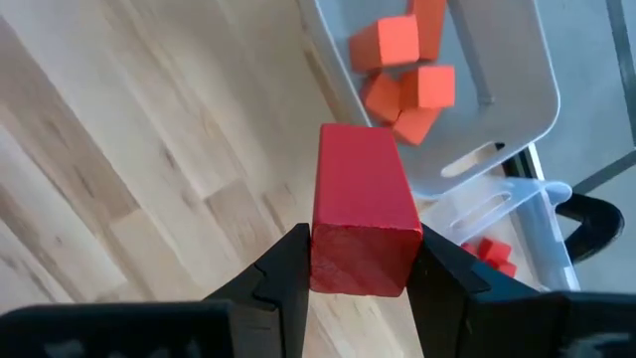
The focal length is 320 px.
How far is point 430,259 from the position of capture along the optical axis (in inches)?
3.09

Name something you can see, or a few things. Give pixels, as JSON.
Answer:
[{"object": "clear tray", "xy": [517, 213]}]

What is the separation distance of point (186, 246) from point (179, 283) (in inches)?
1.41

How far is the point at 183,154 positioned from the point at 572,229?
432 millimetres

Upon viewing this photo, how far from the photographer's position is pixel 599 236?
1.097ft

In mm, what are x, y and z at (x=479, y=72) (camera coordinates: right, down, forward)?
(144, -100, 294)

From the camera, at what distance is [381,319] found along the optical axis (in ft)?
1.124

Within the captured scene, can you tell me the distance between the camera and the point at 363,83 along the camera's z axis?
0.280 metres

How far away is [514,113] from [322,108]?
0.539ft

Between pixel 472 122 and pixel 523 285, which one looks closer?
pixel 523 285

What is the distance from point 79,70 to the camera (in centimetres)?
23.6

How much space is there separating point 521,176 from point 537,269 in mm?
121

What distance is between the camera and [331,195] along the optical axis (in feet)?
0.305

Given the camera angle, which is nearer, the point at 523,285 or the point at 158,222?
the point at 523,285

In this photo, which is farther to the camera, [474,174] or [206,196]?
[206,196]

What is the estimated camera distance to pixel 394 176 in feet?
0.334

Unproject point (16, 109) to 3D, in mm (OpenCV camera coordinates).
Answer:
(-223, -51, 232)

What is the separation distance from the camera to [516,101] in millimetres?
272
